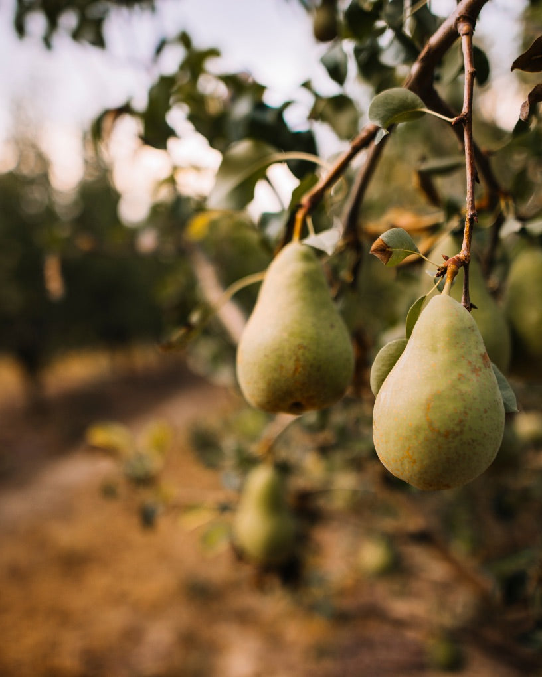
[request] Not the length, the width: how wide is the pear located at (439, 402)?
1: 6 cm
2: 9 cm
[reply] 1
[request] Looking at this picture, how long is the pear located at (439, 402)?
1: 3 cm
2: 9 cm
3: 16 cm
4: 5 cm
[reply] 2
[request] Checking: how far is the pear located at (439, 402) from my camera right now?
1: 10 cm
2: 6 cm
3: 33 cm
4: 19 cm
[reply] 3
